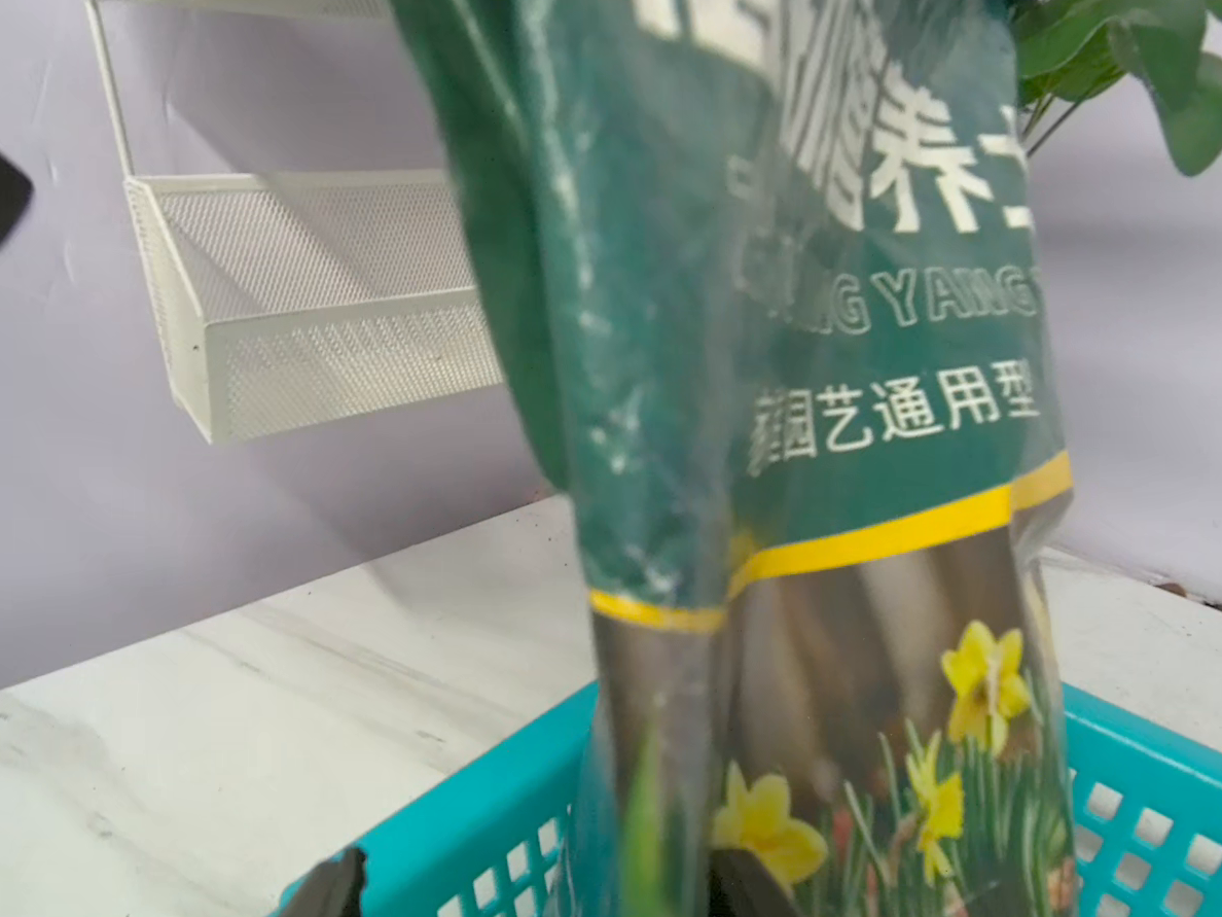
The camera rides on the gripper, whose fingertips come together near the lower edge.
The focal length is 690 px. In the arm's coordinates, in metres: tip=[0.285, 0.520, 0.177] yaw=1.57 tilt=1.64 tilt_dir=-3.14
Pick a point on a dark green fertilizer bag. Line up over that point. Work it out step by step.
Dark green fertilizer bag: at (721, 76)
Where the gripper would land: (533, 892)
Gap right in the image ≈ 0.020 m
Gap up in the image ≈ 0.010 m
Image right, in the arm's axes = (cos(yaw), sin(yaw)) = (cos(1.57), sin(1.57)) = (0.001, 1.000)
Image up, in the arm's axes = (-sin(yaw), cos(yaw)) = (-1.000, 0.001)
Move = gap right × image right + gap up × image up = 0.020 × (0.001, 1.000) + 0.010 × (-1.000, 0.001) = (-0.010, 0.020) m
Target = tip + move = (0.285, 0.520) + (-0.010, 0.020) = (0.275, 0.540) m
Distance to move = √((-0.010)² + 0.020²) = 0.022 m
Lined up before the move (within 0.02 m)? 0.022 ≥ 0.02, so no
